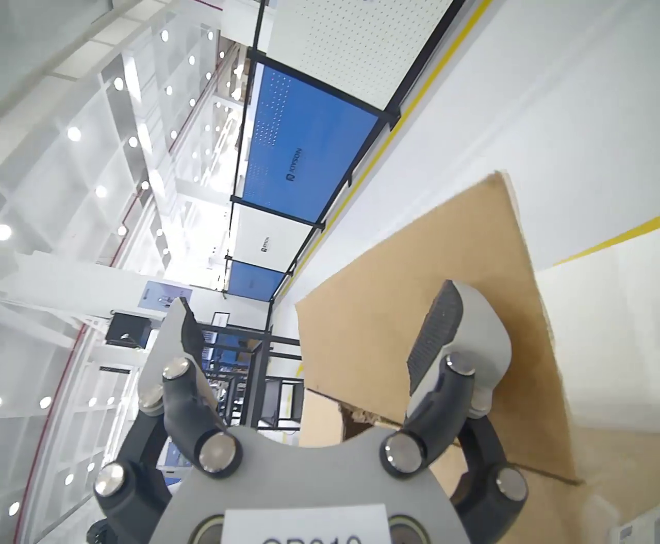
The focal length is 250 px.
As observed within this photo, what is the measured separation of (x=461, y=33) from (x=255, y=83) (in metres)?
1.422

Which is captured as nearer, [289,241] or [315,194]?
[315,194]

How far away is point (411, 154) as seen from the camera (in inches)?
67.31

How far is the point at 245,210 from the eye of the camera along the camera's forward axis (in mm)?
2979

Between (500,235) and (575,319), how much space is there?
0.189 metres

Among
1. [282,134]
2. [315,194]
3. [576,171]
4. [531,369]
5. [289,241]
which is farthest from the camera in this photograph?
[289,241]

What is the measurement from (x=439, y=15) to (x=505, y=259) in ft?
6.955

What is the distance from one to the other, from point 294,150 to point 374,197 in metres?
0.853

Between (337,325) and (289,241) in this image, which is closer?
(337,325)

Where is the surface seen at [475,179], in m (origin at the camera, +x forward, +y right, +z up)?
(1.132, 0.724, 0.431)

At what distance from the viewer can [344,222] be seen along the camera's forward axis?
8.670 ft

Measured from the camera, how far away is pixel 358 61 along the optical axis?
5.331 ft

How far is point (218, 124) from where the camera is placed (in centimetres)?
548.8

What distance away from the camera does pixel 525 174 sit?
0.896m

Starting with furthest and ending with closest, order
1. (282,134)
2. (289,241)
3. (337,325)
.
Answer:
(289,241), (282,134), (337,325)

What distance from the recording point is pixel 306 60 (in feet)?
5.374

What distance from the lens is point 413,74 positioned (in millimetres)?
1678

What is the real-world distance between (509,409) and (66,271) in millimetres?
5267

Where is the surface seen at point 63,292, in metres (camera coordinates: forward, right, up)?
(3.552, -3.806, -0.294)

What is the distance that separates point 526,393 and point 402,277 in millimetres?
81

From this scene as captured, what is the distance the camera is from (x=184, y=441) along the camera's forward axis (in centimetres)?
6.1

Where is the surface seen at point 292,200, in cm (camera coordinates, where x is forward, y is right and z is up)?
(280.5, -32.3, 78.8)

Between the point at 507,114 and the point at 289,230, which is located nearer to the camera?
the point at 507,114
